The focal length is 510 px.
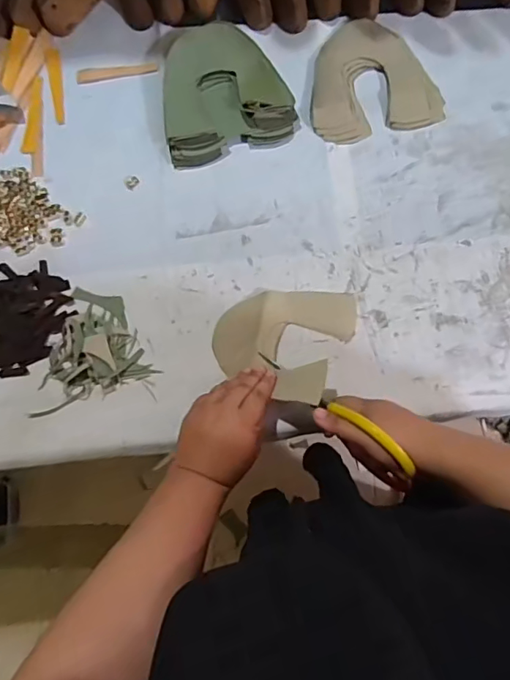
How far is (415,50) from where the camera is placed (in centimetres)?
67.9

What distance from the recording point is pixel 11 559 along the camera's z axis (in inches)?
50.56

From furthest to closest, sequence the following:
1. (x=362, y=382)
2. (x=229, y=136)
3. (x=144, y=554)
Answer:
(x=229, y=136) > (x=362, y=382) > (x=144, y=554)

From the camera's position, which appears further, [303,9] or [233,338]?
[303,9]

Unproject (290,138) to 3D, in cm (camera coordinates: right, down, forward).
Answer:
(4.8, -27.1, 66.1)

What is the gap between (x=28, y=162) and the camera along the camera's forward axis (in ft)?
2.23

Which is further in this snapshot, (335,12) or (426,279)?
(335,12)

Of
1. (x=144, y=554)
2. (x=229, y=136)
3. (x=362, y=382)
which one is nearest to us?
(x=144, y=554)

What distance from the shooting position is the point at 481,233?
24.40 inches

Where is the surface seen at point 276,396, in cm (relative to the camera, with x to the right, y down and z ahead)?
(2.4, 5.9, 54.7)

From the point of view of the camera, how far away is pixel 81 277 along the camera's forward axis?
0.65 meters

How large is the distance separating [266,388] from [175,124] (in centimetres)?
36.8

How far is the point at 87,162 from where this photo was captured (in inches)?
26.61

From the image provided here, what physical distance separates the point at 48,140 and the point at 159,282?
10.18 inches

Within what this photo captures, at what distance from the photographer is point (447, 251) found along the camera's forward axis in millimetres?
620

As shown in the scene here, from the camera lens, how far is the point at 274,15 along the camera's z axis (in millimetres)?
693

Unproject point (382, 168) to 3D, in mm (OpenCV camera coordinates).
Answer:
(168, -227, 646)

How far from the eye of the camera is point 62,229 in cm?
65.7

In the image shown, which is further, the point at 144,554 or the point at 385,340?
the point at 385,340

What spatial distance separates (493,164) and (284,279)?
0.31m

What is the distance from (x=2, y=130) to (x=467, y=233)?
63.4cm

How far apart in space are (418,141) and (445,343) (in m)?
0.28

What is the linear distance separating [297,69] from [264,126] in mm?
102
